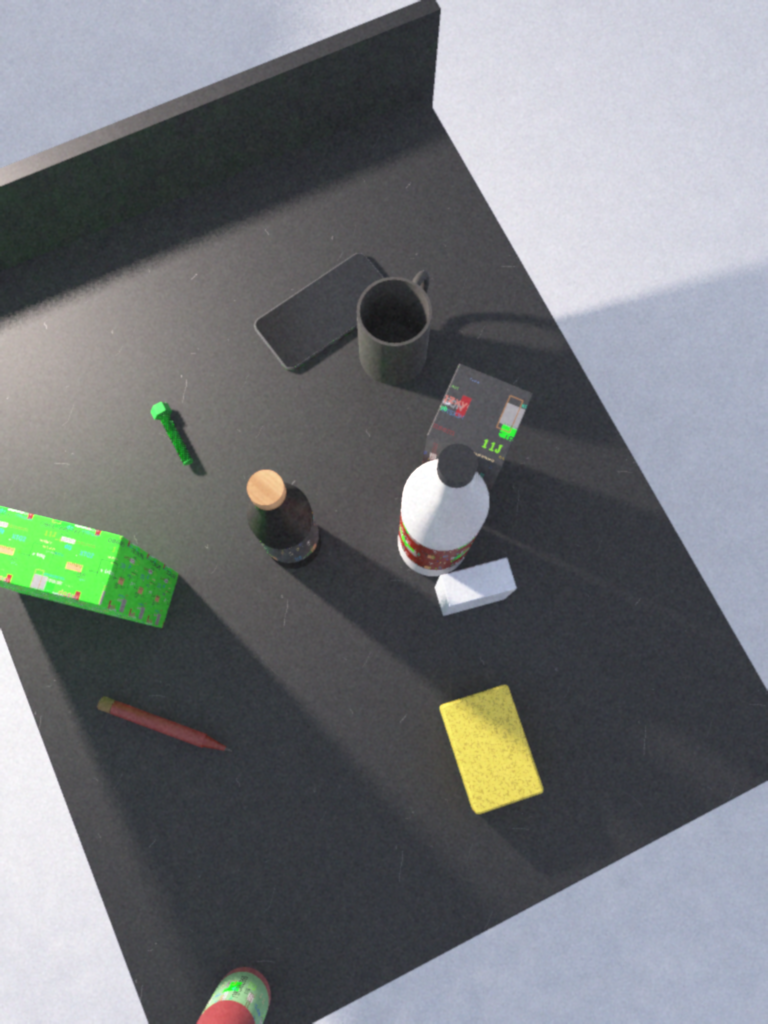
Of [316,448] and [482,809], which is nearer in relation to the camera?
[482,809]

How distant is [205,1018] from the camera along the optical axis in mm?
697

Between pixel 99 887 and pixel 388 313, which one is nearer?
pixel 99 887

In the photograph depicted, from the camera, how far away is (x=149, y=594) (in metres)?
0.81

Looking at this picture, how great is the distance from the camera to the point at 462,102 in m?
2.03

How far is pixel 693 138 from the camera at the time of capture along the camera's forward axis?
2.01 meters

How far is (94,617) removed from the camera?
34.95 inches

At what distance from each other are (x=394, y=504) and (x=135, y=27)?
1.79 metres

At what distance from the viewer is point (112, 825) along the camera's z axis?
2.755 feet

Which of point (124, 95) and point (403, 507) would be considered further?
point (124, 95)

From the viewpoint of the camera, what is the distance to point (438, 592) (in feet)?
2.87

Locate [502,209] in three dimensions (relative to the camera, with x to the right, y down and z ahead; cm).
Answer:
(28.1, -71.7, 196.5)

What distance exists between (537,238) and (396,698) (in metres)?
1.41

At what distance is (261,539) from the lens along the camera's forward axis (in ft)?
2.51

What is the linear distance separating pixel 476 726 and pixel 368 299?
0.46 m

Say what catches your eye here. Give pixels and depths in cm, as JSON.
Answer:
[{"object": "marker", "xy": [159, 724], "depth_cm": 84.9}, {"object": "box", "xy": [83, 568], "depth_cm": 69.6}]

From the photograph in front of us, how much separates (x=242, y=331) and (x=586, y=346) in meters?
1.13

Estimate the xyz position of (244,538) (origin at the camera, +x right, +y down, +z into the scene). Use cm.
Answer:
(-15.3, 2.9, 90.8)
